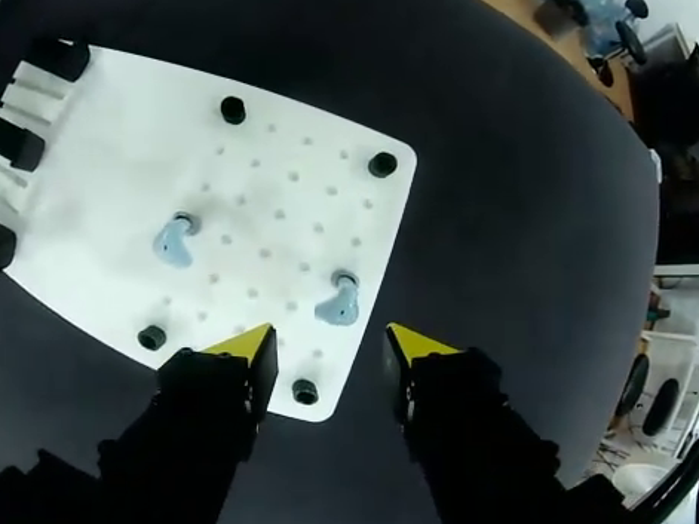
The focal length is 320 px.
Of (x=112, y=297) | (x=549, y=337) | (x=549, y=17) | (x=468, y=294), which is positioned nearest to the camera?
(x=112, y=297)

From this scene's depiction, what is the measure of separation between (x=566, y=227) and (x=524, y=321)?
0.264 feet

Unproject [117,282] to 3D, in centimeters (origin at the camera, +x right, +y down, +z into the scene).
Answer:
(-11.9, 1.5, 13.1)

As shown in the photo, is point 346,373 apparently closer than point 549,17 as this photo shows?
Yes

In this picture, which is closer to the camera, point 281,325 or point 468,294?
point 281,325

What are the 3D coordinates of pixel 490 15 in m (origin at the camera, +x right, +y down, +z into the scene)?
(0.123, -0.200, 0.183)

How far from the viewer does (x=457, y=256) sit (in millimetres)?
177

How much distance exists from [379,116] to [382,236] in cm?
6.8

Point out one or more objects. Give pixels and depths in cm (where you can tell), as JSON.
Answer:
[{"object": "earbuds", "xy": [177, 236]}, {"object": "board", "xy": [110, 181], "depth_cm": 12.7}]

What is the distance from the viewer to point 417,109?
0.17 meters

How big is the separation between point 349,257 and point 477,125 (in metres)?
0.12

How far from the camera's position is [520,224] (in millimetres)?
188

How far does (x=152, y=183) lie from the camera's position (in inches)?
5.23

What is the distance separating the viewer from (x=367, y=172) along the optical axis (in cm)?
15.8

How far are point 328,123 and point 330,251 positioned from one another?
0.07 metres

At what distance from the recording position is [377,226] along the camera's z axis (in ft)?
0.53

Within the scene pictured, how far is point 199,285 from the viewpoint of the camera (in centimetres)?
14.1

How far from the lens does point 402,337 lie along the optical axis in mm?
99
